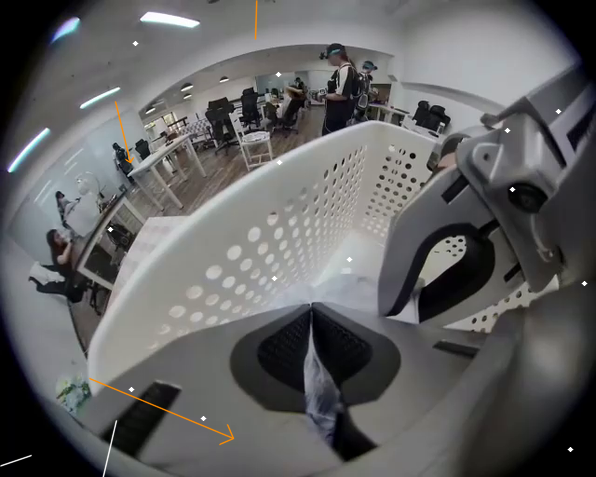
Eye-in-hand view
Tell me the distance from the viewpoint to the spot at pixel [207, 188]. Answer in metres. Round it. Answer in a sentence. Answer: I'd estimate 1.8 m.
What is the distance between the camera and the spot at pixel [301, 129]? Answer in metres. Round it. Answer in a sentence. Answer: The depth is 3.1 m.
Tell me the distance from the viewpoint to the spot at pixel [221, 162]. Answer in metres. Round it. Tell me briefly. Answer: 2.2 m or so.
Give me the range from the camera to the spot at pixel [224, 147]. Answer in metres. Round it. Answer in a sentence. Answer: The spot at pixel [224, 147] sits about 2.6 m away.
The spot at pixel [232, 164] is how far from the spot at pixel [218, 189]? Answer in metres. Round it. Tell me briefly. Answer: Around 0.7 m, point to point.
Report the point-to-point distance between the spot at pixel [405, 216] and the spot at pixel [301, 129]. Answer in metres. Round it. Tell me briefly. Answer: 4.1 m
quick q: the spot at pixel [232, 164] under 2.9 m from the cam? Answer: Yes.
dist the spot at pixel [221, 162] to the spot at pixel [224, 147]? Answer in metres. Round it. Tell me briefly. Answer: approx 0.7 m
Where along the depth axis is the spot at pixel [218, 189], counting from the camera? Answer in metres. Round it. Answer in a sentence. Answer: The spot at pixel [218, 189] sits about 1.7 m away.
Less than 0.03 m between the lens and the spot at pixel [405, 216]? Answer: No.
